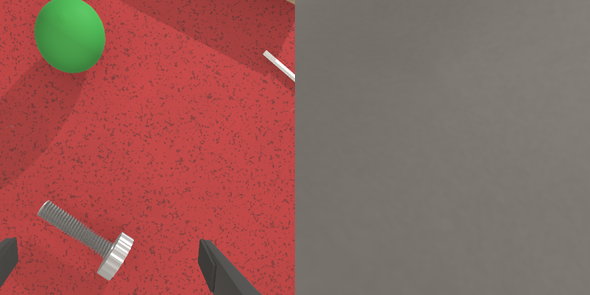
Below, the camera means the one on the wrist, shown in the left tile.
The ball on the left side of the tool? (yes/no)
yes
The driver bit on the left side of the tool? (yes/no)
no
The bolt on the left side of the tool? (yes/no)
yes
Compute the distance along the gripper's forward axis from the finger tips to the ball. Report lengths in inches.
1.2 in
